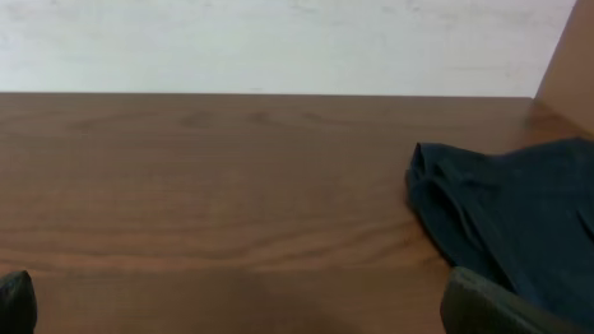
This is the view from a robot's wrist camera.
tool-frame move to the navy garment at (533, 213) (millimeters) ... 255 right; 123 down; 230 forward
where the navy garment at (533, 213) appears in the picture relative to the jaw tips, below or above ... above
